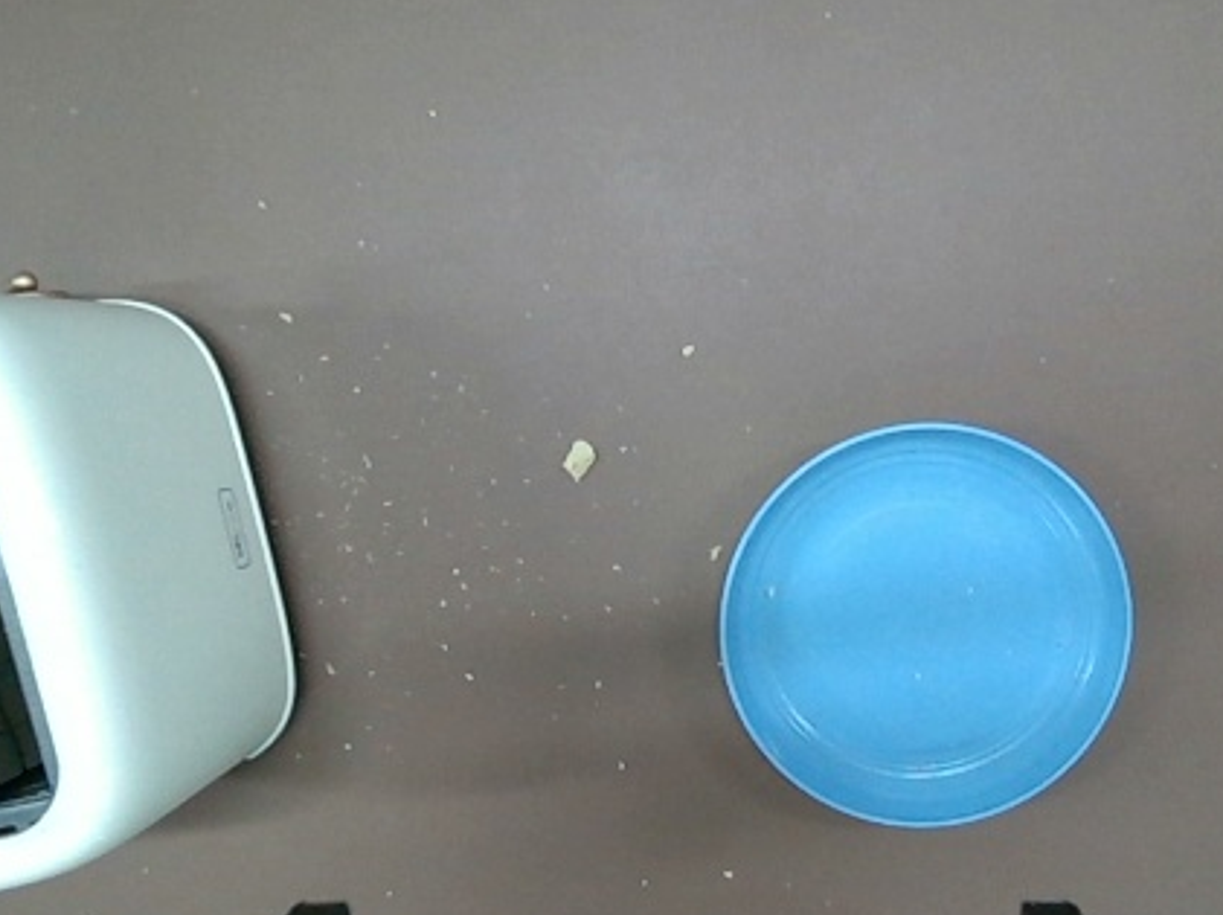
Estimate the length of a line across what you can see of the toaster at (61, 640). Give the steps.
Physical size ≈ 22.0 cm
Edges: (42, 293), (74, 867)
Size in the image = √((74 - 42)² + (867 - 293)²) = 575 px
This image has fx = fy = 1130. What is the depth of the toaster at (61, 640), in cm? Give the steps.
Depth = focal length · physical size / size in the image = 1130 · 22.0 / 575 = 43.2 cm
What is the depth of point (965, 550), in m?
0.553
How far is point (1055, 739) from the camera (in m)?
0.557
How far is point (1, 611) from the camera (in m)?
0.427
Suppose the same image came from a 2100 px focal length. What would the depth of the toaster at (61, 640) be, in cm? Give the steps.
Depth = focal length · physical size / size in the image = 2100 · 22.0 / 575 = 80.3 cm
